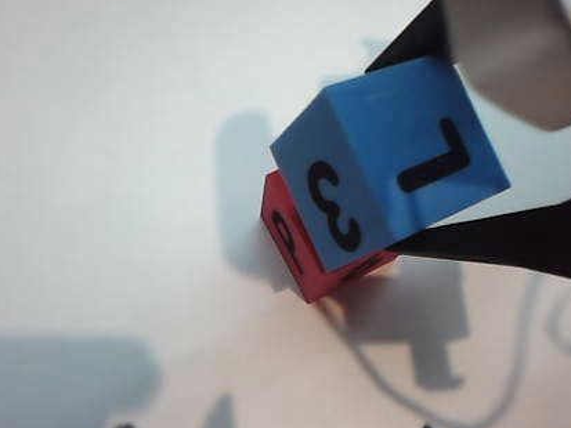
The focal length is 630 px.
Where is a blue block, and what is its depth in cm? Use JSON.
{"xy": [389, 151], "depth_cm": 19.1}
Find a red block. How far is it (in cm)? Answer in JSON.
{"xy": [281, 218], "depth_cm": 27.4}
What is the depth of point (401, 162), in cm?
19.1
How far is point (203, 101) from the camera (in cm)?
32.9
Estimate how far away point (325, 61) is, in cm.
35.1
